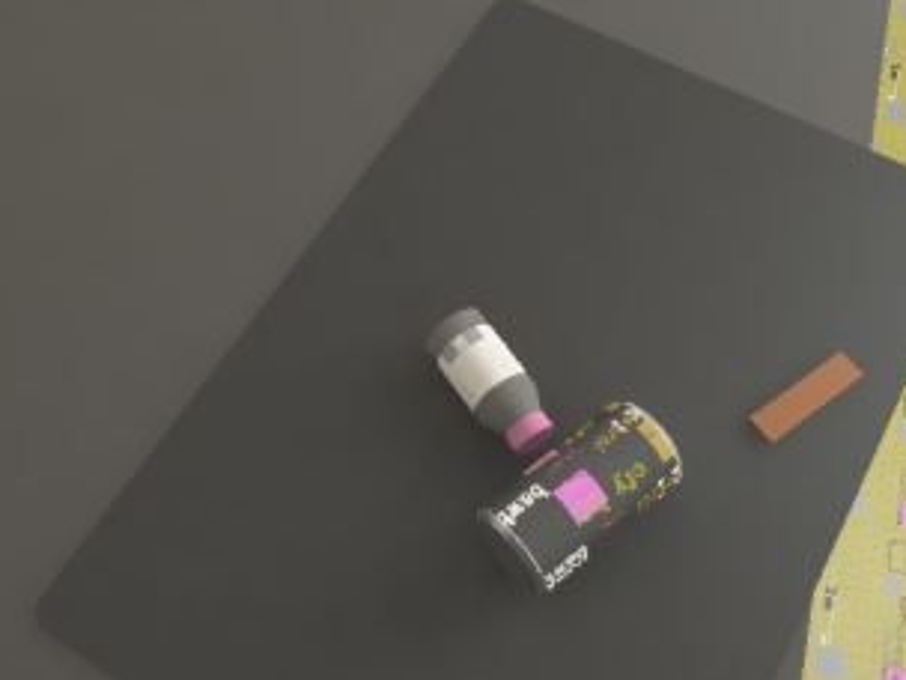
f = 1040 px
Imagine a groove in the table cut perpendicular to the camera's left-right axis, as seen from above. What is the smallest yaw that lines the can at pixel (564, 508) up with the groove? 52 degrees
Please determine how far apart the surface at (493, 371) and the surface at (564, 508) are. 4.4 in
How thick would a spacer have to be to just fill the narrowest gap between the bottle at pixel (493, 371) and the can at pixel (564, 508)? 0.6 in
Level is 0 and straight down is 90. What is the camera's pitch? 63 degrees
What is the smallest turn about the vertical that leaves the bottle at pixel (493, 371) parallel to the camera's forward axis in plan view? 32 degrees
